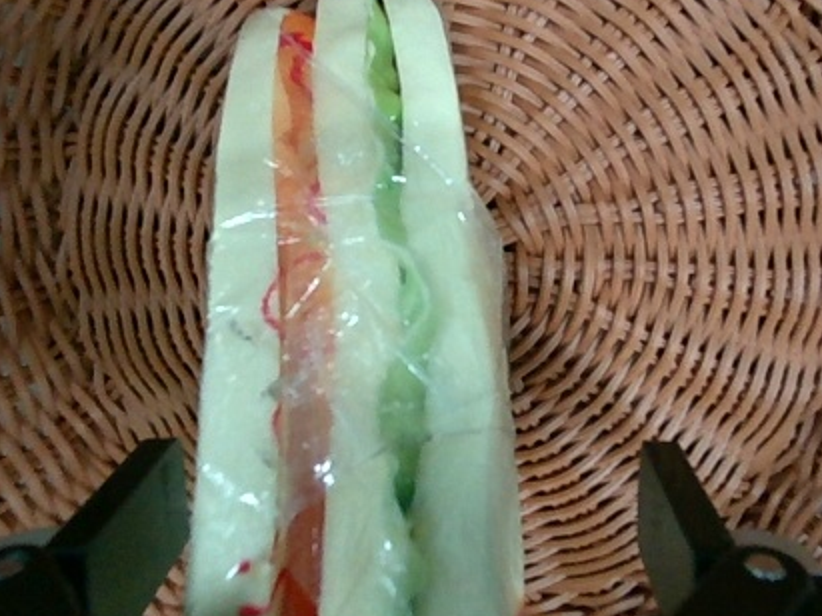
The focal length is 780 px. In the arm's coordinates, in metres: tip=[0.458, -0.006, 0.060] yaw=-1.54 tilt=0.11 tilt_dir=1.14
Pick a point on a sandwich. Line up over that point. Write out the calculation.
Sandwich: pixel (355, 377)
Going straight down, the gripper lands at: (417, 452)
Gap right in the picture ≈ -0.004 m
Gap up in the picture ≈ 0.029 m
Picture right, in the arm's axes = (cos(yaw), sin(yaw)) = (cos(-1.54), sin(-1.54)) = (0.031, -1.000)
Picture up, in the arm's axes = (-sin(yaw), cos(yaw)) = (1.000, 0.031)
Move = gap right · picture right + gap up · picture up = -0.004 · (0.031, -1.000) + 0.029 · (1.000, 0.031) = (0.029, 0.005) m
Goal = tip + move = (0.458, -0.006) + (0.029, 0.005) = (0.487, -0.001) m
Distance to move = √(0.029² + 0.005²) = 0.029 m
Lined up before the move (within 0.02 m)? 0.029 ≥ 0.02, so no
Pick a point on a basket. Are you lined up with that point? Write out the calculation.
Basket: pixel (791, 115)
Going straight down, the gripper lands at: (417, 452)
Gap right in the picture ≈ 0.087 m
Gap up in the picture ≈ 0.070 m
Picture right, in the arm's axes = (cos(yaw), sin(yaw)) = (cos(-1.54), sin(-1.54)) = (0.031, -1.000)
Picture up, in the arm's axes = (-sin(yaw), cos(yaw)) = (1.000, 0.031)
Move = gap right · picture right + gap up · picture up = 0.087 · (0.031, -1.000) + 0.070 · (1.000, 0.031) = (0.073, -0.085) m
Goal = tip + move = (0.458, -0.006) + (0.073, -0.085) = (0.531, -0.091) m
Distance to move = √(0.073² + (-0.085)²) = 0.112 m
Lined up (within 0.02 m)? 0.112 ≥ 0.02, so no
